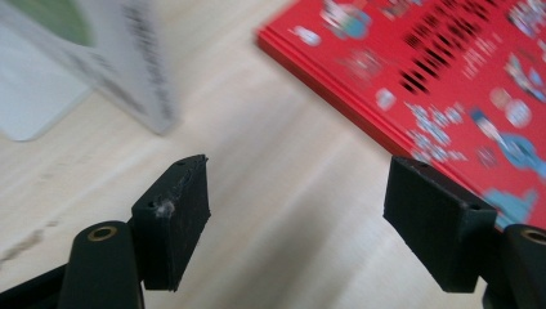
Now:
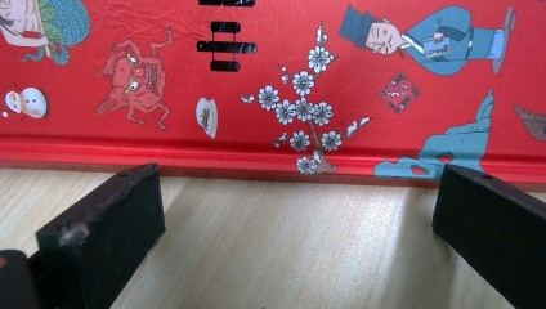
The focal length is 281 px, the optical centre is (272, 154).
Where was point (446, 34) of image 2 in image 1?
out of view
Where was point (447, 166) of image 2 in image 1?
on the gripper
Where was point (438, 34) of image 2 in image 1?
out of view
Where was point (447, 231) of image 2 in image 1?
on the gripper
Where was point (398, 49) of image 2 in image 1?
out of view
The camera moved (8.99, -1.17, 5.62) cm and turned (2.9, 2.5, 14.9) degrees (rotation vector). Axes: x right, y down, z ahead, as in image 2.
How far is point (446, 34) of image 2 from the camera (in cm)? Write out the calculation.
Match in image 1: out of view, so can't triangulate
Depth by eye ≈ 8.4 cm
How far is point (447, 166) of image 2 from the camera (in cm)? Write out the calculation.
Match in image 1: it moves with the camera, so can't triangulate
Depth by eye ≈ 7.8 cm
